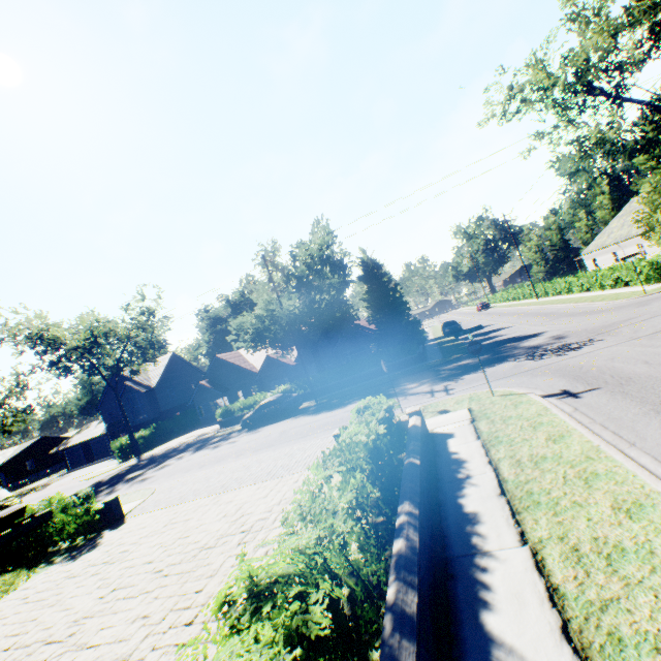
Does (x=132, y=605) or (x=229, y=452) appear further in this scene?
(x=229, y=452)

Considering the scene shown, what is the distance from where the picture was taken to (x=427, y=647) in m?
3.43

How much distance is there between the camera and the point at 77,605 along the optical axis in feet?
25.8

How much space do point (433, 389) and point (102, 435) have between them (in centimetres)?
4872

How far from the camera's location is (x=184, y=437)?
3619cm

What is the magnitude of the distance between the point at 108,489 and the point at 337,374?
17.6 m

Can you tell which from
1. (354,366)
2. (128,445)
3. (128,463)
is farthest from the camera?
(128,445)

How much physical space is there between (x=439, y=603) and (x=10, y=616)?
11406 mm

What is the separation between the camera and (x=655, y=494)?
15.4ft

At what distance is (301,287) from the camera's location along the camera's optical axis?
2748 centimetres

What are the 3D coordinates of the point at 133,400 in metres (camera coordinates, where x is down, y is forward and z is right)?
(11.13, 52.75, -31.40)

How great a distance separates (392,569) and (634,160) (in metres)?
85.5

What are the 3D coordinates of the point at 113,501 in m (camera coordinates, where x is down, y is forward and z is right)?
(7.03, 13.59, -8.94)

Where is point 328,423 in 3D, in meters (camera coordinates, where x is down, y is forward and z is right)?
(4.76, 16.84, -0.08)

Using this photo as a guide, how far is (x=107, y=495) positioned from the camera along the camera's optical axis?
19.9m

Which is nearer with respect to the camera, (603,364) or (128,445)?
(603,364)

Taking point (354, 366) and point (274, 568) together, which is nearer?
point (274, 568)

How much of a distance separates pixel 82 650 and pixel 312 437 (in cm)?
1001

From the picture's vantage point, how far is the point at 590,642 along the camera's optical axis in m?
3.20

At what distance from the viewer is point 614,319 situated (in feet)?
53.9

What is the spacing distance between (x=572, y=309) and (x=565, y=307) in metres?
2.81

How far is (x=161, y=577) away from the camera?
7.70m

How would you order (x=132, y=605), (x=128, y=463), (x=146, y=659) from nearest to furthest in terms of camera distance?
(x=146, y=659) < (x=132, y=605) < (x=128, y=463)
